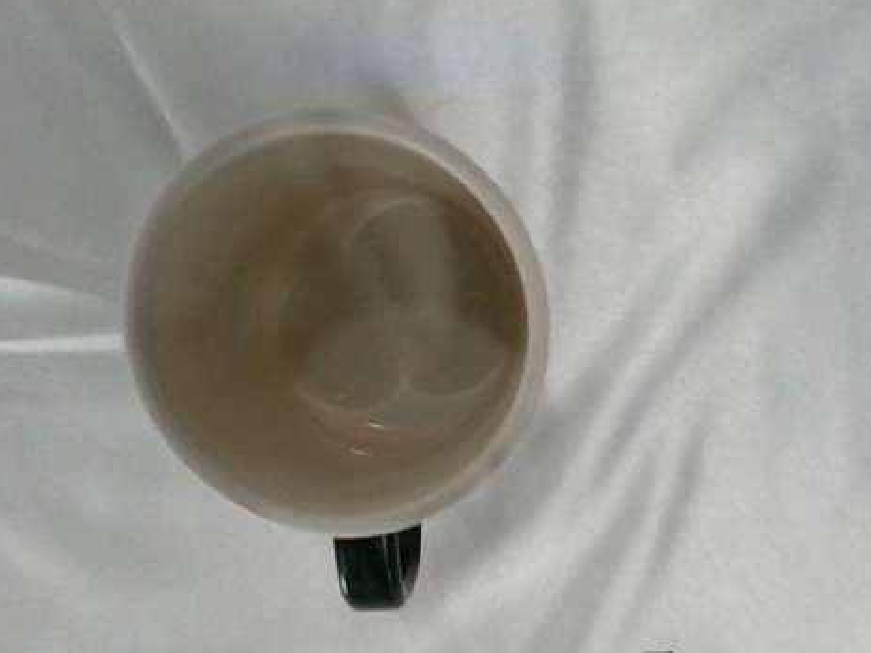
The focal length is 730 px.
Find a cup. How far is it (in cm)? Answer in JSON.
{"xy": [335, 294], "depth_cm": 23.0}
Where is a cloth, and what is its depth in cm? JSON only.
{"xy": [824, 196], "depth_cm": 24.0}
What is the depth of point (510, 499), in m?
0.250
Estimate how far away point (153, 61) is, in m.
0.222
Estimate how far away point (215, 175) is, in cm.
20.1
